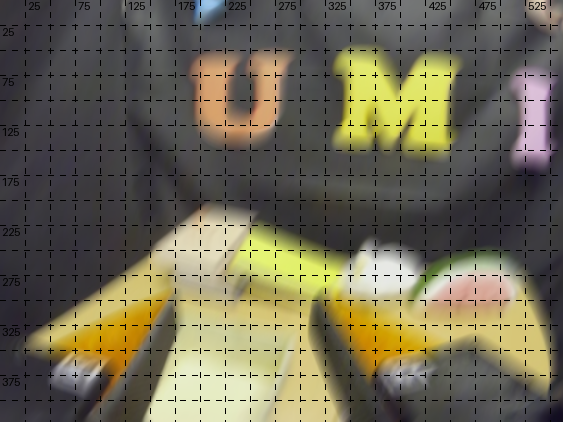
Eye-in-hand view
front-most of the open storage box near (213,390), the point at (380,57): The open storage box near (213,390)
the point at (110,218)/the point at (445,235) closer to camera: The point at (445,235)
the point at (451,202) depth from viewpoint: 29.5 in
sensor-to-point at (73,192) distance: 31.0 in
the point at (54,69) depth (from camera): 23.4 in
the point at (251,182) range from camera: 34.9 in
